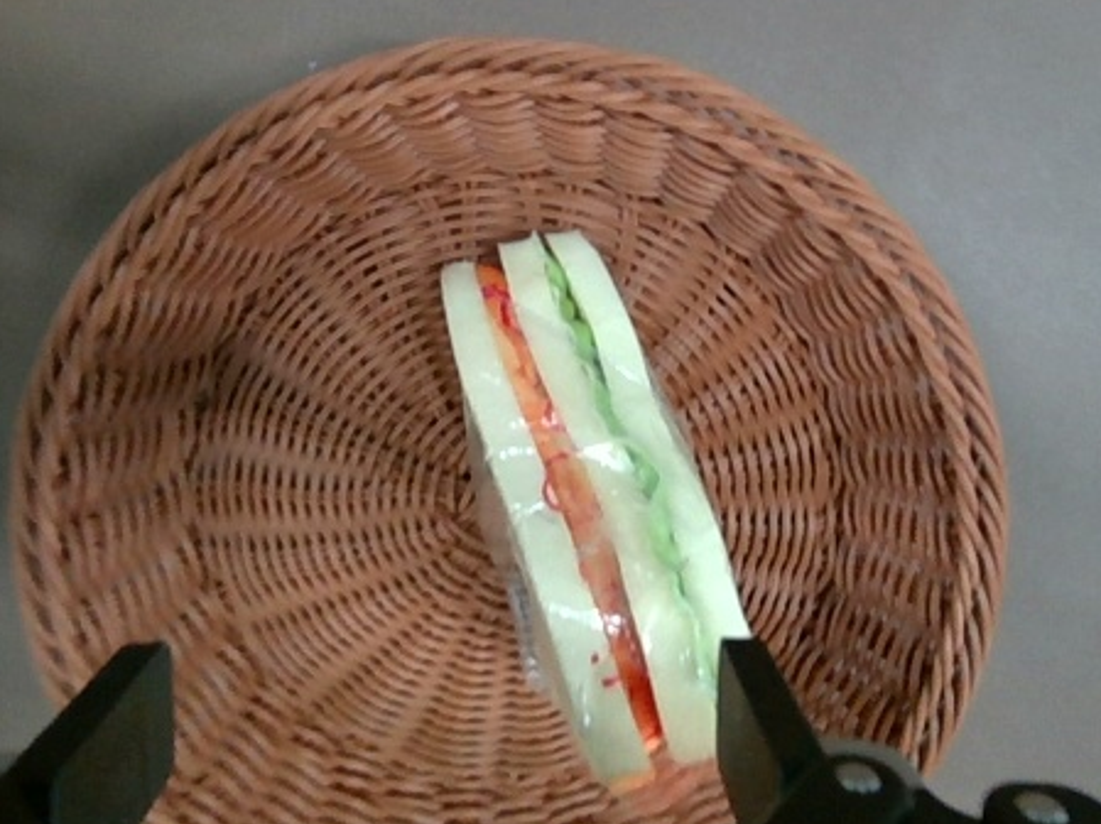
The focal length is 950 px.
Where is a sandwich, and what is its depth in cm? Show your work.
Location: (616, 543)
Opposite edges: (520, 242), (680, 765)
Apparent span = √((680 - 520)² + (765 - 242)²) = 547 px
Physical span ≈ 14.3 cm
Distance = focal length × physical span / apparent span = 950 × 14.3 / 547 = 24.8 cm
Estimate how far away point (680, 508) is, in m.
0.236
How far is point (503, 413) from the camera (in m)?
0.254
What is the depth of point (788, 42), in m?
0.316
